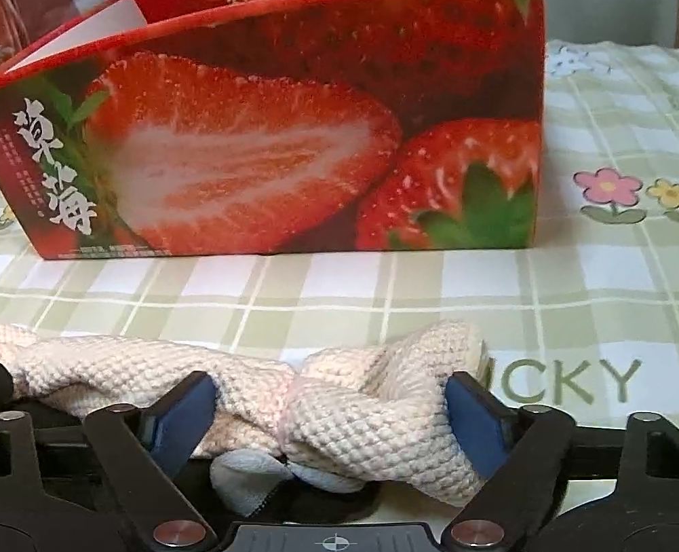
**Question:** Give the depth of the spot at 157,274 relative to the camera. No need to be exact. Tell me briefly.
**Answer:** 27 cm from the camera.

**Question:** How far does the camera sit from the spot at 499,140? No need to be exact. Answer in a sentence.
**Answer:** I'd say 20 cm.

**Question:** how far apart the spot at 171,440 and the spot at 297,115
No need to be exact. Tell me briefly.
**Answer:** Roughly 14 cm.

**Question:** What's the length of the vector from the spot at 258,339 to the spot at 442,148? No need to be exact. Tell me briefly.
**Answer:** Looks like 12 cm.

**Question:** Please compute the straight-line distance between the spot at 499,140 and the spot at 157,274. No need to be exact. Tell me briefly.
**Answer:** approx 19 cm

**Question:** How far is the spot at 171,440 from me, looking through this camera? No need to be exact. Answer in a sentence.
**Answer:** It's about 10 cm away.

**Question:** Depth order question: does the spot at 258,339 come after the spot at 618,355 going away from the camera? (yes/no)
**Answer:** yes

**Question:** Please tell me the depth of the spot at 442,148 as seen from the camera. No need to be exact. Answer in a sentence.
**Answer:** I'd say 20 cm.

